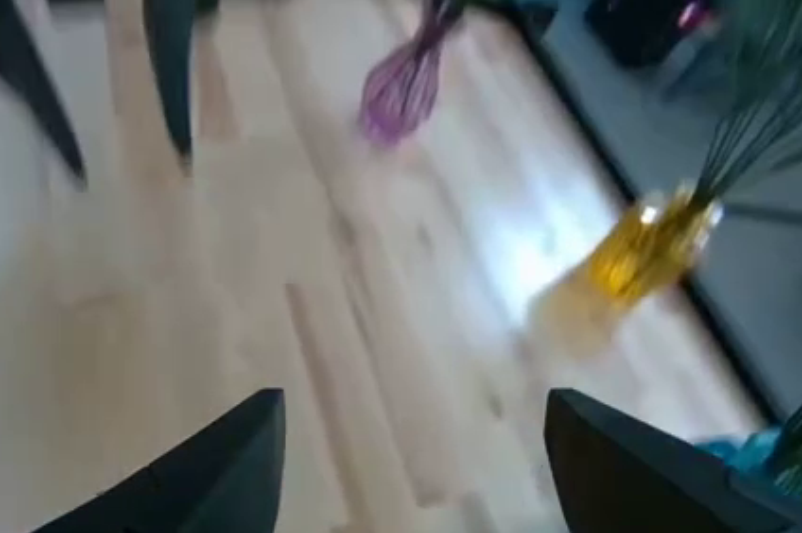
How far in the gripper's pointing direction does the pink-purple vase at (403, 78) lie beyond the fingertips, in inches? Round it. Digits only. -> 17
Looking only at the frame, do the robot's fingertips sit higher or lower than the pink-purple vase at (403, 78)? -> lower
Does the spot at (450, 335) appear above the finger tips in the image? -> yes
